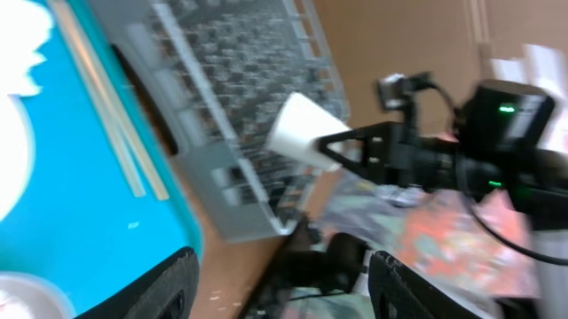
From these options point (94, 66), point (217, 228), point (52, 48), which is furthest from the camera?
point (217, 228)

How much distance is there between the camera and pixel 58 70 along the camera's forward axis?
291mm

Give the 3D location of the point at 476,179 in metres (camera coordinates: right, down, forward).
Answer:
(0.207, 0.021, 0.309)

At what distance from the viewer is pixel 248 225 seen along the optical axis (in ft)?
1.355

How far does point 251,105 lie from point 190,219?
0.810ft

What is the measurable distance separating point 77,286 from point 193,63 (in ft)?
0.826

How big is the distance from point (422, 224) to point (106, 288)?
0.962 meters

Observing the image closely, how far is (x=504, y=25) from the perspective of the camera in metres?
0.679

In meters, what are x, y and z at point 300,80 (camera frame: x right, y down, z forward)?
(0.039, -0.202, 0.725)

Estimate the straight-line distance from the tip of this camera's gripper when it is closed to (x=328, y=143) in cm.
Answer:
23.1

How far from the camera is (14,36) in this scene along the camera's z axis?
0.240 metres

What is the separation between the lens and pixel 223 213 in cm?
41.6

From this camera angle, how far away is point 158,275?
0.233 ft

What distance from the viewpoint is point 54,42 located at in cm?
29.3

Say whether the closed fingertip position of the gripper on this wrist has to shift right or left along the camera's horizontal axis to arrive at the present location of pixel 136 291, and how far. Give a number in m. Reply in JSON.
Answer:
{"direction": "left", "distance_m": 0.032}

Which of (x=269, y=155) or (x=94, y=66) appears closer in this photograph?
(x=94, y=66)

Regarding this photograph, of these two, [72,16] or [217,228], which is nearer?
[72,16]

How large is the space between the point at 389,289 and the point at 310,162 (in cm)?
26.7

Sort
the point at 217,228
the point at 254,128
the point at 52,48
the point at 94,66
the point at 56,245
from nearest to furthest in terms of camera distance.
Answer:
the point at 56,245, the point at 52,48, the point at 94,66, the point at 217,228, the point at 254,128

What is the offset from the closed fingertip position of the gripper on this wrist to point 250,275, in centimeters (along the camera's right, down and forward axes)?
(-5.6, 15.8, 38.4)

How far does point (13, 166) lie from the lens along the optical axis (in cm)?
23.2

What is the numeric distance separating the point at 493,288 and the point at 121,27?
117.4 centimetres

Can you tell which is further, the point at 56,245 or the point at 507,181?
the point at 507,181

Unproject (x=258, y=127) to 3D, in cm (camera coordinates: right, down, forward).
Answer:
(-5.0, -6.3, 54.9)

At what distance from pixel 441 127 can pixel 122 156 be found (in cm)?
81.0

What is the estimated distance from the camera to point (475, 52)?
721 millimetres

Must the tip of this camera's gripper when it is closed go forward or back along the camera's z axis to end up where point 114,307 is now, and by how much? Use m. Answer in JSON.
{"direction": "back", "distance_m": 0.038}
